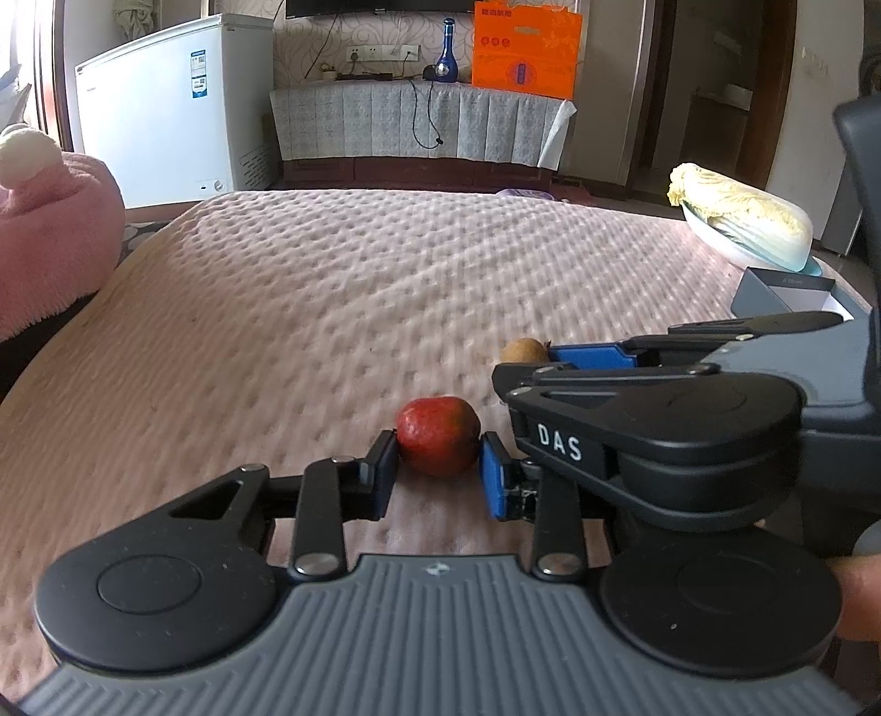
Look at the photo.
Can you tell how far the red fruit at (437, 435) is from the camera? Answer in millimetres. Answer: 143
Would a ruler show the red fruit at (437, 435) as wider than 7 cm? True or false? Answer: False
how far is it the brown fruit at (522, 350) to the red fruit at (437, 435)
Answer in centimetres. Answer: 7.3
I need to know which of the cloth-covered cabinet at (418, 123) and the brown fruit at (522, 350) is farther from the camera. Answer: cloth-covered cabinet
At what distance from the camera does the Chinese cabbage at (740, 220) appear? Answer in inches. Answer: 14.1
